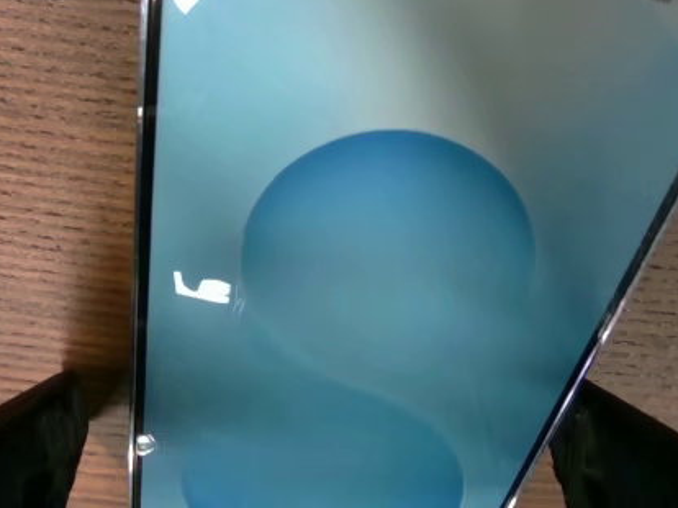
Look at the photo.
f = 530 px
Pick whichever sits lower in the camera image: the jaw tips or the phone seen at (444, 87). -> the jaw tips
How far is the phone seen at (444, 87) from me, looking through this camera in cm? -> 6.8 centimetres
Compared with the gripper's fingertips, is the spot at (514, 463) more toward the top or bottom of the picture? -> bottom
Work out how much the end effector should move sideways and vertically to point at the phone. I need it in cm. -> 1.6 centimetres right, 5.7 centimetres up
